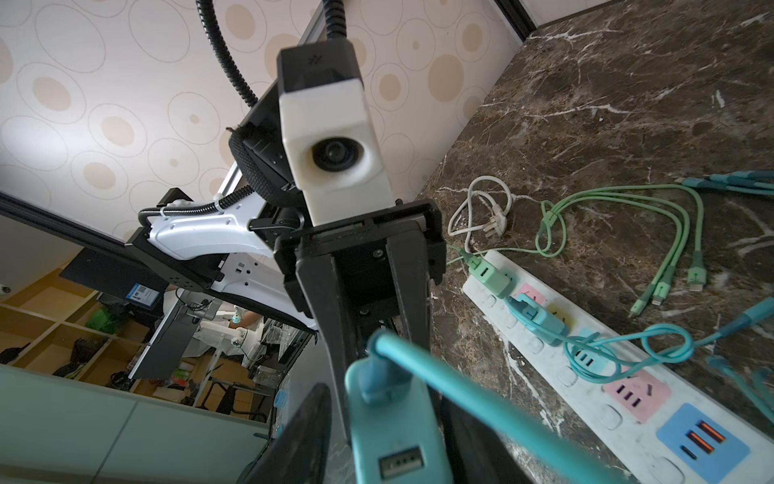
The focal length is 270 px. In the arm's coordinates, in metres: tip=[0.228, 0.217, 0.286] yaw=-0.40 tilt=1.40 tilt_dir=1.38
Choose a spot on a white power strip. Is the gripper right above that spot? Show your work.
White power strip: pixel (608, 410)
Going straight down, the gripper lands at: (387, 395)
Error right in the image: about 0.004 m
Error up in the image: about 0.047 m (measured parallel to the ground, though from here the point appears below the landing spot)
Image right, in the arm's axes = (cos(yaw), sin(yaw)) = (cos(-0.40), sin(-0.40)) = (0.921, -0.389)
Image up, in the arm's axes = (-sin(yaw), cos(yaw)) = (0.389, 0.921)
Move = error right * image right + error up * image up = 0.004 * (0.921, -0.389) + 0.047 * (0.389, 0.921) = (0.022, 0.042) m
Goal = tip + move = (0.228, 0.217) + (0.022, 0.042) = (0.250, 0.259) m
Length of the move = sqrt(0.022^2 + 0.042^2) = 0.047 m
Lined up (within 0.02 m)? 0.047 >= 0.02, so no
